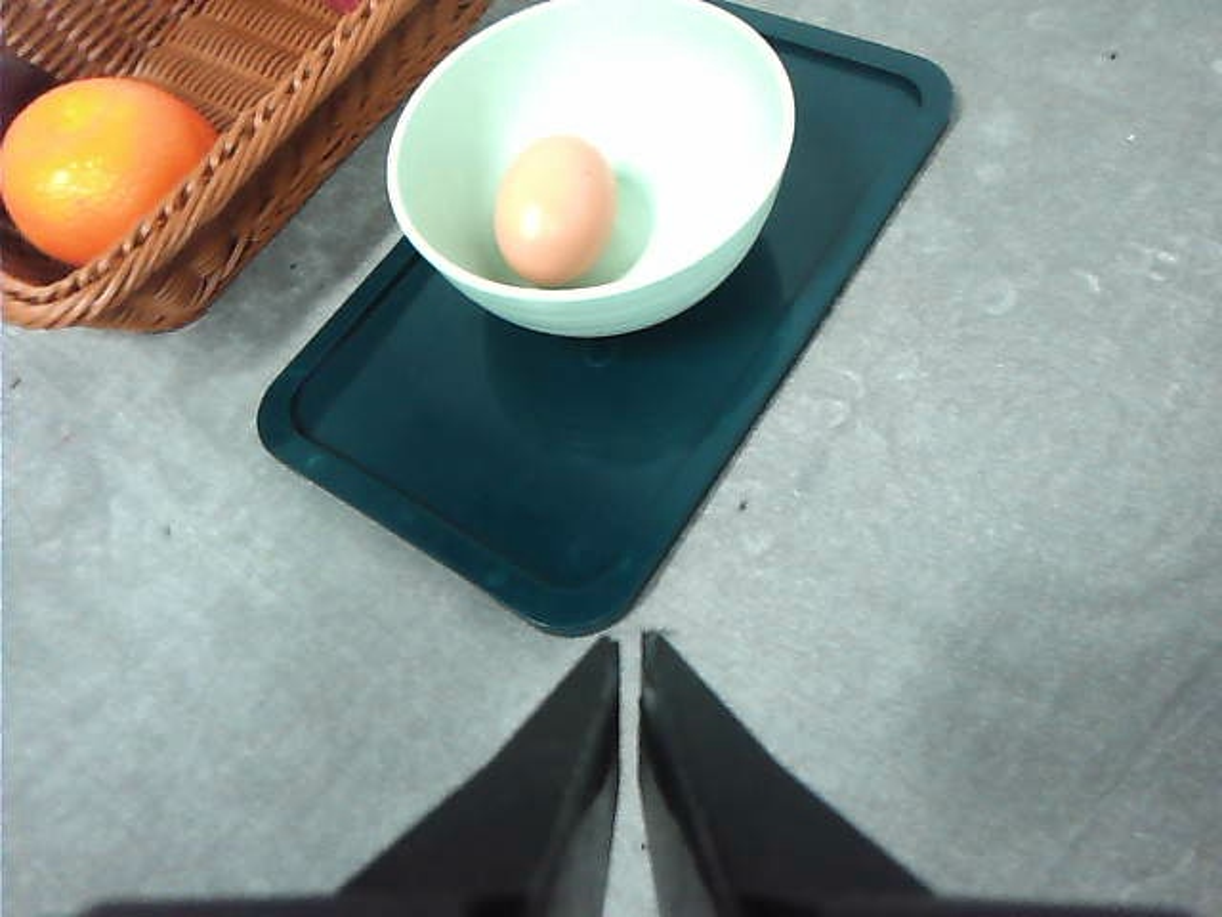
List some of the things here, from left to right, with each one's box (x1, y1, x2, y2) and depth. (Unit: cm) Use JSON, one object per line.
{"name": "brown wicker basket", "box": [0, 0, 489, 331], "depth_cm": 31.0}
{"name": "orange fruit", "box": [0, 76, 218, 266], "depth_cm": 29.9}
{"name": "dark purple fruit", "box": [0, 52, 55, 136], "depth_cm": 39.0}
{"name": "dark green tray", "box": [258, 8, 953, 636], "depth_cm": 29.2}
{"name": "light green bowl", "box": [388, 0, 794, 336], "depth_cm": 31.6}
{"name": "brown egg", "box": [495, 136, 617, 287], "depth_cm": 29.0}

